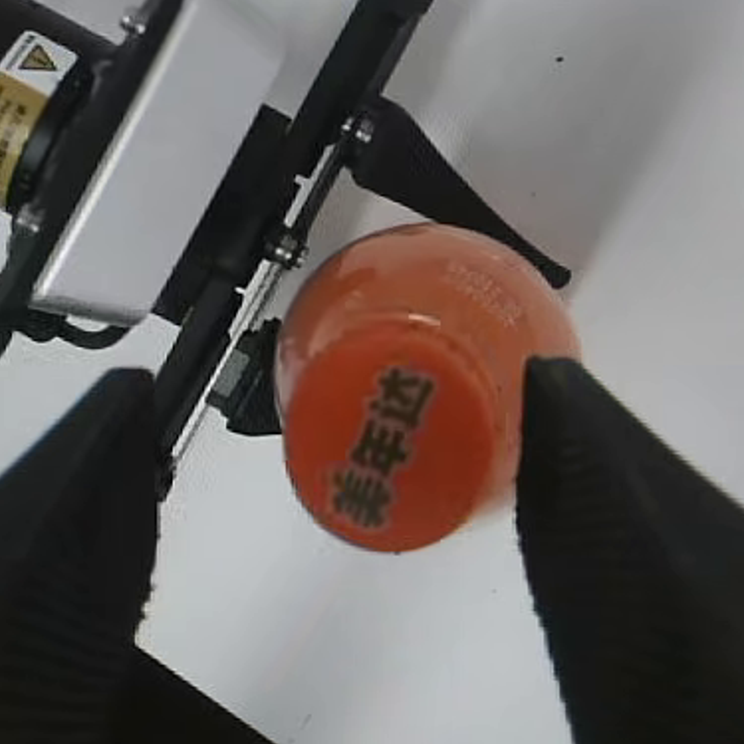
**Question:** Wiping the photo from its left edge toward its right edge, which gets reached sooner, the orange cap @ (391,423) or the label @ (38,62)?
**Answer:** the label

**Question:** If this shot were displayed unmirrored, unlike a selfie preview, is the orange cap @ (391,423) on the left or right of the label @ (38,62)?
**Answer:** right

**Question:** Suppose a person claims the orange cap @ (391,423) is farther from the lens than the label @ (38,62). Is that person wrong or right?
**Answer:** wrong

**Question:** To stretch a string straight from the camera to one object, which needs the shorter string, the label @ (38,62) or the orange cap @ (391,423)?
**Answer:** the orange cap

